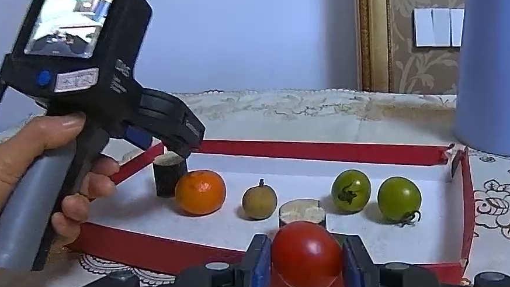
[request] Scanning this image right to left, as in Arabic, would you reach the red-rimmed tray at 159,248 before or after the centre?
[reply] After
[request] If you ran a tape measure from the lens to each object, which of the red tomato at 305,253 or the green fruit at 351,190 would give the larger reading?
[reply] The green fruit
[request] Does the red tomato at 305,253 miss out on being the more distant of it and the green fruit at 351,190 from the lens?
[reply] Yes
